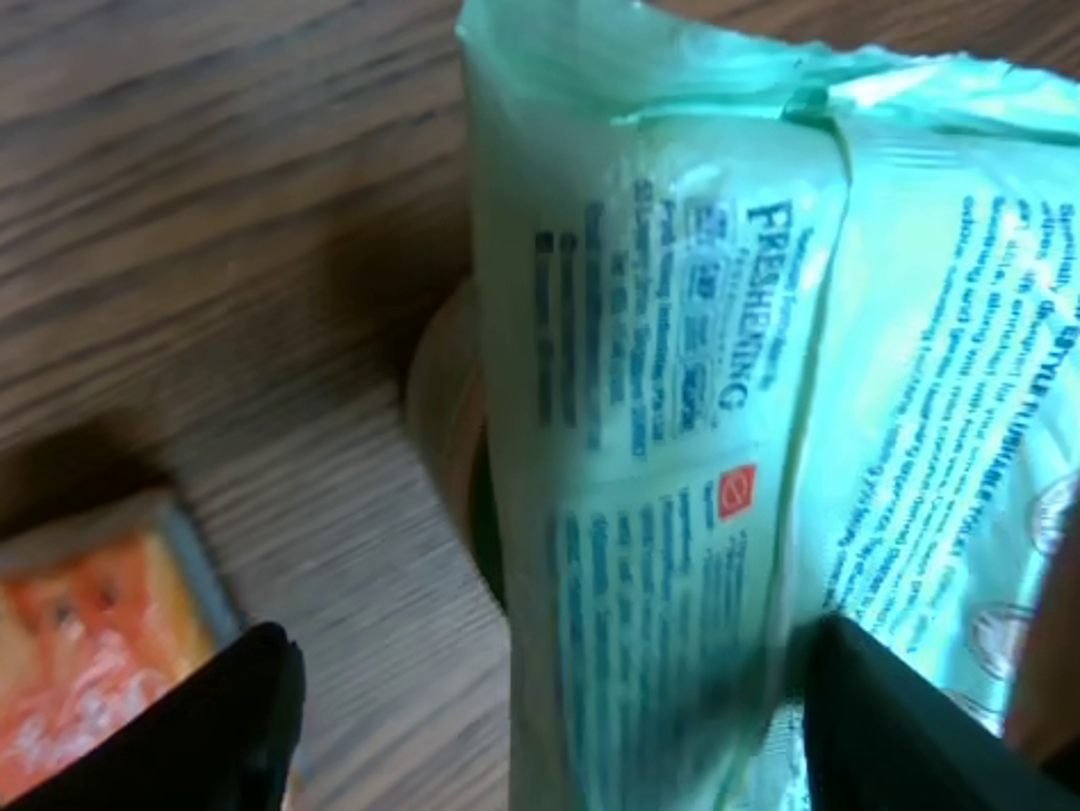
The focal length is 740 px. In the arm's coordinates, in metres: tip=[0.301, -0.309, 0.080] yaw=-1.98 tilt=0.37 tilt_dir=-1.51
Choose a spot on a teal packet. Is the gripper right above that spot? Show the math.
Teal packet: at (816, 238)
Spot straight below the gripper: (527, 665)
Gap right in the picture ≈ 0.019 m
Gap up in the picture ≈ 0.055 m
Picture right, in the arm's axes = (cos(yaw), sin(yaw)) = (cos(-1.98), sin(-1.98)) = (-0.398, -0.917)
Picture up, in the arm's axes = (-sin(yaw), cos(yaw)) = (0.917, -0.398)
Move = gap right · picture right + gap up · picture up = 0.019 · (-0.398, -0.917) + 0.055 · (0.917, -0.398) = (0.043, -0.039) m
Target = tip + move = (0.301, -0.309) + (0.043, -0.039) = (0.344, -0.348) m
Length of the move = √(0.043² + (-0.039)²) = 0.058 m
Lined up (within 0.02 m)? 0.058 ≥ 0.02, so no
